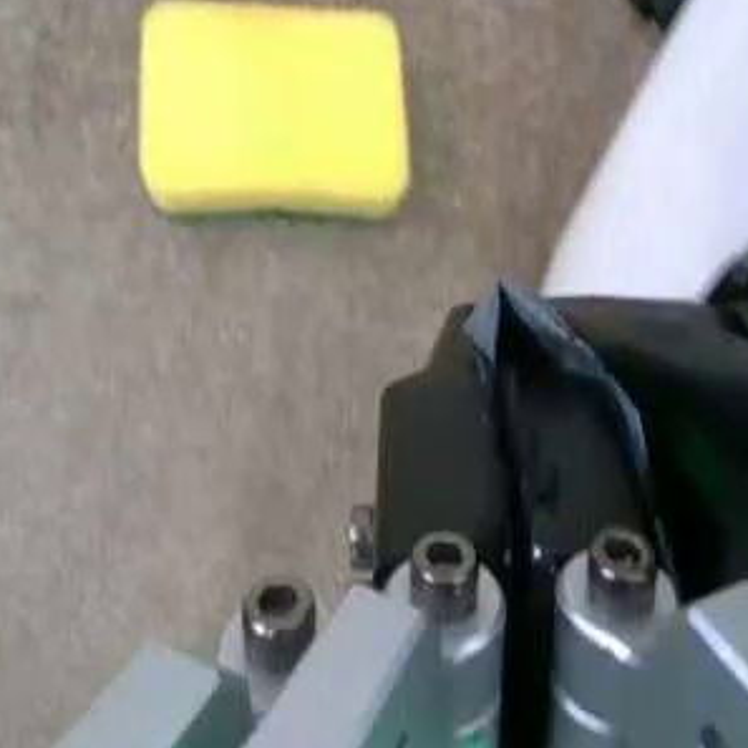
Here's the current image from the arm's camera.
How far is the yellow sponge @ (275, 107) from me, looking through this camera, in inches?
13.7 inches.
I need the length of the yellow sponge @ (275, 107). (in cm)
Around 11.3 centimetres, longest side.
